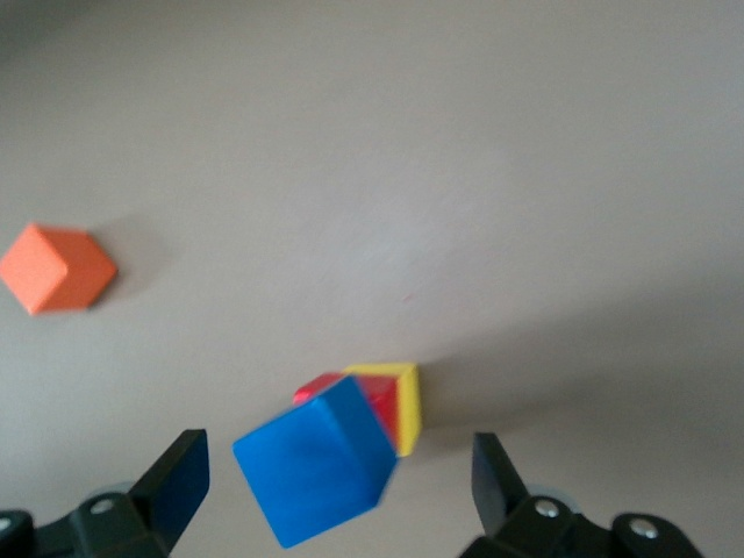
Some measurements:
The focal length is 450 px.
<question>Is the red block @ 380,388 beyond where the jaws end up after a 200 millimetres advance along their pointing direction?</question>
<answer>No</answer>
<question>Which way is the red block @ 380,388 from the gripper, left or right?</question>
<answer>right</answer>
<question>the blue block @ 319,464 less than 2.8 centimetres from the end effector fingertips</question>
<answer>Yes</answer>
